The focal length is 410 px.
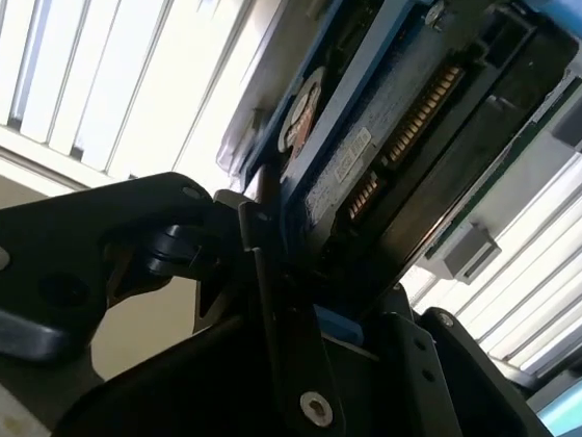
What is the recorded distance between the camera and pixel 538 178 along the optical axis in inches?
11.07

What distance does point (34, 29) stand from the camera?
0.780 ft

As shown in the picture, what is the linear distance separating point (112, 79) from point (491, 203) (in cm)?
26.3

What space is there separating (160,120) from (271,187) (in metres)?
0.155

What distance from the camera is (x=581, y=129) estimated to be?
0.809ft

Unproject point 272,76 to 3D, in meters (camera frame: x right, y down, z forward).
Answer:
(-0.011, -0.084, 0.246)

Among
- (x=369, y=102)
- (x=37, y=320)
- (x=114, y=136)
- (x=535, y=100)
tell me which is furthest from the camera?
(x=114, y=136)

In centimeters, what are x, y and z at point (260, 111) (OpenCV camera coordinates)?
(-1.9, -6.5, 25.4)

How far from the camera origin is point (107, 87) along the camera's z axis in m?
0.254

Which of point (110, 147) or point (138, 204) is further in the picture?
point (110, 147)

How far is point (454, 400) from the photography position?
98 mm

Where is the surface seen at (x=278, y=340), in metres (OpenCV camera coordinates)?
(-0.002, 0.022, 0.072)

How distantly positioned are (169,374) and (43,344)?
1.9cm

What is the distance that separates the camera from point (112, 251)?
3.28 inches

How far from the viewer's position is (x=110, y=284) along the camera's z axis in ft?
0.278

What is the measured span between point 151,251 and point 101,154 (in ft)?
0.687

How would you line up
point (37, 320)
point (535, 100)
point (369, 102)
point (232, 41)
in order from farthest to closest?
point (232, 41)
point (369, 102)
point (535, 100)
point (37, 320)

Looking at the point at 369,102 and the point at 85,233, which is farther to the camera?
the point at 369,102

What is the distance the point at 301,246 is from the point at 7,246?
6.9 cm

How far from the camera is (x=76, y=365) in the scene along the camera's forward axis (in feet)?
0.204

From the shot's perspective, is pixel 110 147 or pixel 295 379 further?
pixel 110 147

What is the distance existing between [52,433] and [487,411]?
3.41 inches

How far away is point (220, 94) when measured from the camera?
257mm
